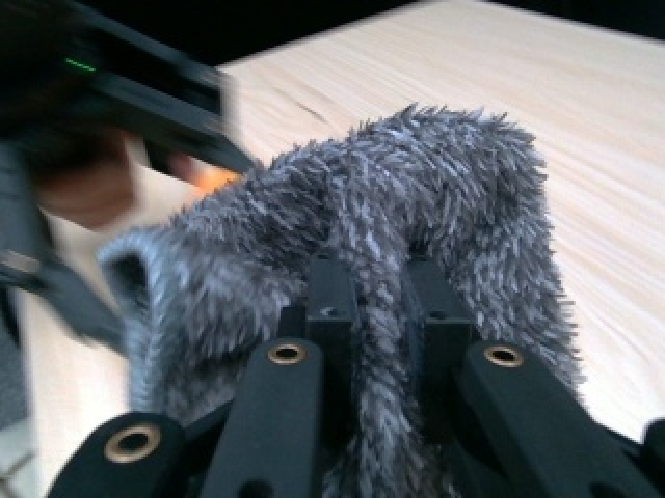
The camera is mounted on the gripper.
Euclidean distance the point at (393, 455) to the point at (86, 306) (metres): 0.101
the point at (385, 364) depth estimate (metres): 0.081
the point at (86, 306) or the point at (393, 455) nearer camera: point at (393, 455)
distance from camera to the point at (25, 123) (metres): 0.156
the point at (620, 131) z distance from camera (metres): 0.344
real distance the point at (406, 36) to the point at (385, 364) (metres): 0.549
depth at the point at (156, 137) (metres): 0.168
